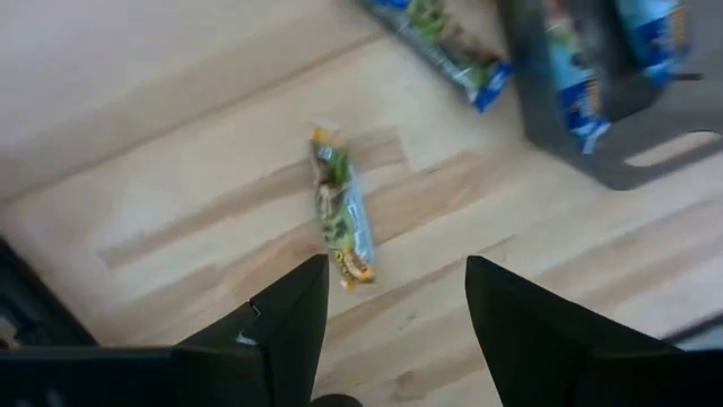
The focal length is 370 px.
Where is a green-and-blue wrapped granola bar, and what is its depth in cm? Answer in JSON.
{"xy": [342, 221], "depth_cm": 26.0}
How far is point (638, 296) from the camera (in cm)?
35.2
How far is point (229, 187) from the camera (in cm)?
26.1
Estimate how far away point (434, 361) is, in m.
0.342
